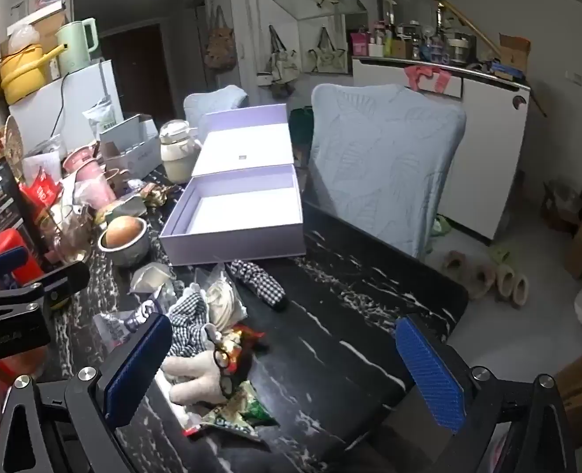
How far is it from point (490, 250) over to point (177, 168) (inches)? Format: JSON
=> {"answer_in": 66.7}
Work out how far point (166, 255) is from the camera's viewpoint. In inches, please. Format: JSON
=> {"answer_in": 17.3}
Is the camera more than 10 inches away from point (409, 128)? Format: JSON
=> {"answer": true}
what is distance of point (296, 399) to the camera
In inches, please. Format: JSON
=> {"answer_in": 9.4}
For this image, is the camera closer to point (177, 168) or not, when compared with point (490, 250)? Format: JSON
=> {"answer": true}
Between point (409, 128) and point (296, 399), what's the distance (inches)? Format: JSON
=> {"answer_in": 23.8}
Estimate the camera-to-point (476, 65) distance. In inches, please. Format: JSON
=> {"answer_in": 39.0}
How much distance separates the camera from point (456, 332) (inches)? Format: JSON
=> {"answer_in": 39.8}
